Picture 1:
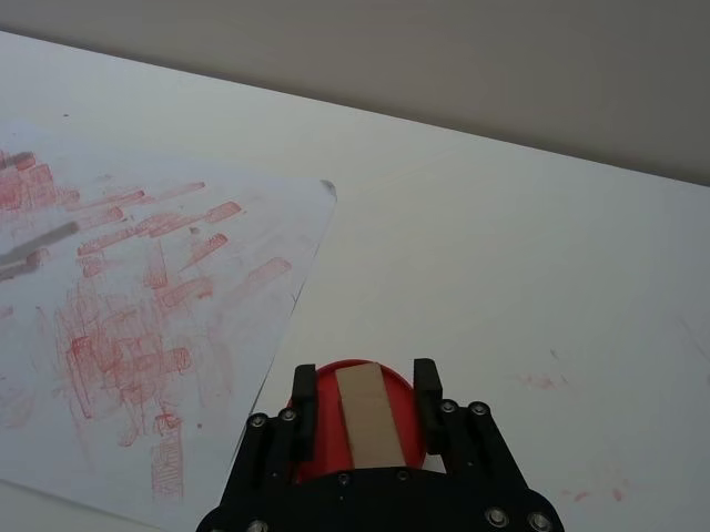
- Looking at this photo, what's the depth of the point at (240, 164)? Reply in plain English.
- Looking through the camera, the point at (240, 164) is about 29.6 cm away.
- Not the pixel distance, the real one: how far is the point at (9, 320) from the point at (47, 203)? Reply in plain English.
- The estimated distance from the point at (47, 203) to the point at (9, 320) is 8.4 cm.
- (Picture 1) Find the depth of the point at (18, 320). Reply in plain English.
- Seen from the camera, the point at (18, 320) lies at a depth of 22.2 cm.
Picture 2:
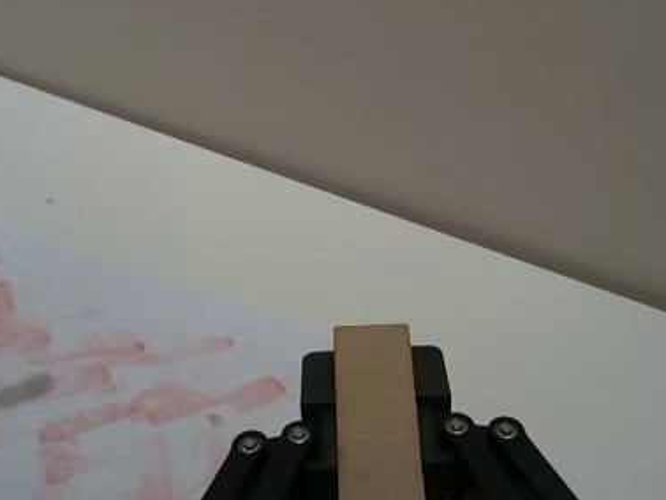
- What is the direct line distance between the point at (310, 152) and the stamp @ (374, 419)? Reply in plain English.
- A straight line from the point at (310, 152) to the stamp @ (374, 419) would be 26.1 cm long.
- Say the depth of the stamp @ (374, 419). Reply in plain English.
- The z-distance from the camera to the stamp @ (374, 419) is 14.6 cm.
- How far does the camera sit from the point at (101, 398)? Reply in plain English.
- Seen from the camera, the point at (101, 398) lies at a depth of 28.7 cm.
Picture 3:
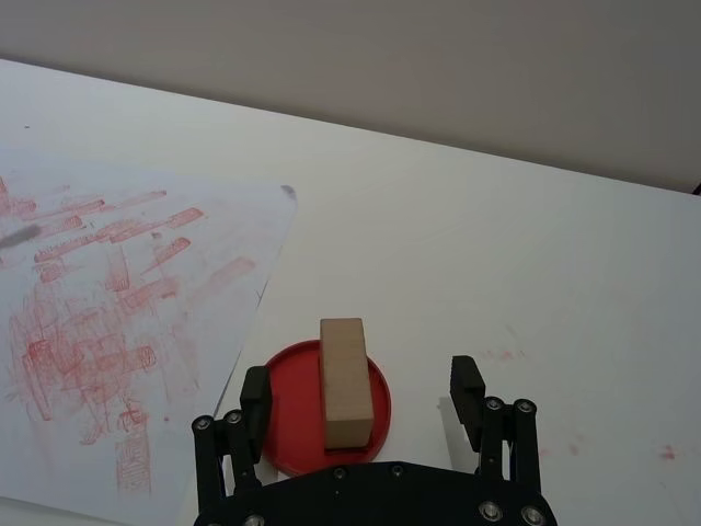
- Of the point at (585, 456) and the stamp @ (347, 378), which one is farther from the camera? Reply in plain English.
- Measured from the camera, the farther of the stamp @ (347, 378) and the point at (585, 456) is the point at (585, 456).
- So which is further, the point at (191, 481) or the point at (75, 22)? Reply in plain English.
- Measured from the camera, the farther of the point at (191, 481) and the point at (75, 22) is the point at (75, 22).
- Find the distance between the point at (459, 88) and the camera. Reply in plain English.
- The range from the camera to the point at (459, 88) is 31.7 cm.
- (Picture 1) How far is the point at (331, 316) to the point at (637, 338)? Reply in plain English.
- The 3D distance between the point at (331, 316) and the point at (637, 338) comes to 16.6 cm.
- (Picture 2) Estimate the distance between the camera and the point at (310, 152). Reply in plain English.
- The distance from the camera to the point at (310, 152) is 39.0 cm.
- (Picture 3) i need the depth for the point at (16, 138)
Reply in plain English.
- The picture puts the point at (16, 138) at a depth of 30.7 cm.
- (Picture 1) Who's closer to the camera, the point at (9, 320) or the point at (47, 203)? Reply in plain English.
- Comparing the point at (9, 320) and the point at (47, 203), the smaller distance from the camera belongs to the point at (9, 320).
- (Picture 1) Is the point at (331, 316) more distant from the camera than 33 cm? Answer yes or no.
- no
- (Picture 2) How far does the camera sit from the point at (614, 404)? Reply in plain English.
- The point at (614, 404) sits 30.6 cm from the camera.
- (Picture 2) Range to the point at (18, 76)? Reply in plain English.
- From the lens, the point at (18, 76) is about 45.1 cm away.
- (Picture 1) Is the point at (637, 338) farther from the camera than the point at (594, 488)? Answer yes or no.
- yes
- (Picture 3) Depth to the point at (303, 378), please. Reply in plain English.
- The camera is separated from the point at (303, 378) by 19.8 cm.
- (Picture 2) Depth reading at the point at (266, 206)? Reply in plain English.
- The camera sees the point at (266, 206) at a depth of 37.9 cm.
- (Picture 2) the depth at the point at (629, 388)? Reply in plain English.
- From where the picture was taken, the point at (629, 388) is about 31.3 cm away.
